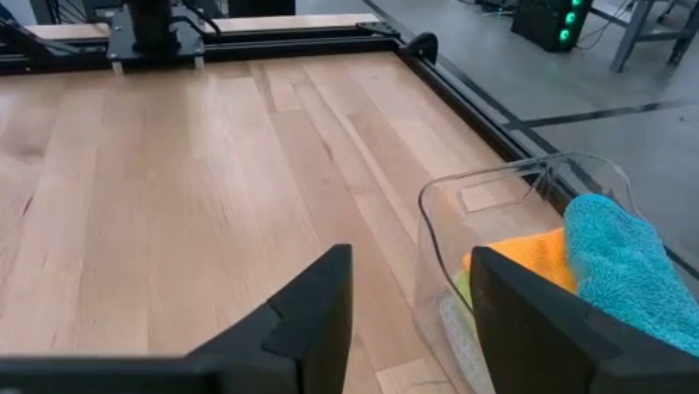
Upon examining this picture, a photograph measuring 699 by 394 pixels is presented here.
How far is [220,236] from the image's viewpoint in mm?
399

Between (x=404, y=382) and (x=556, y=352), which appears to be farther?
(x=404, y=382)

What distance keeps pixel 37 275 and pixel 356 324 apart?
0.804 feet

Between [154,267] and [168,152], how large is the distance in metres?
0.17

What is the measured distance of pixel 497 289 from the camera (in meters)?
0.09

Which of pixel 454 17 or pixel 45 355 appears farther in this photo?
pixel 454 17

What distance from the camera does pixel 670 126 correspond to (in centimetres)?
260.7

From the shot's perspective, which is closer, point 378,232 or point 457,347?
point 457,347

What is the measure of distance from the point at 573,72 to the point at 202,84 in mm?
3170

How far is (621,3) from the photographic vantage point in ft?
12.67

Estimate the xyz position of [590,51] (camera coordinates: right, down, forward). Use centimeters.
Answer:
(189.4, -114.5, 349.9)

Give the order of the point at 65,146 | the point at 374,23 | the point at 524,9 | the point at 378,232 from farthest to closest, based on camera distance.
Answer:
the point at 524,9 > the point at 374,23 > the point at 65,146 > the point at 378,232

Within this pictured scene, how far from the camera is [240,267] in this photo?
37.2 cm

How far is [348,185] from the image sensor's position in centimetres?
46.7

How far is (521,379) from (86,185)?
0.46 meters

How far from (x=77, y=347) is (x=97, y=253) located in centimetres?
8.9

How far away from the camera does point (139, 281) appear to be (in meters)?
0.35

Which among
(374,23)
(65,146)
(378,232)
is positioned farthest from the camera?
(374,23)

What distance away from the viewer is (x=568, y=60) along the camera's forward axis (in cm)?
330.7

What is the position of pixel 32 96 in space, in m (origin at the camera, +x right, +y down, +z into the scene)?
(-0.382, -0.122, 0.565)

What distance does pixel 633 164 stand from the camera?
7.416 feet

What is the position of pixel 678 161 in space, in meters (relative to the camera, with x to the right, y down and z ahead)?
(1.729, -0.184, 2.310)

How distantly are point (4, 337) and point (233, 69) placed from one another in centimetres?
45.3
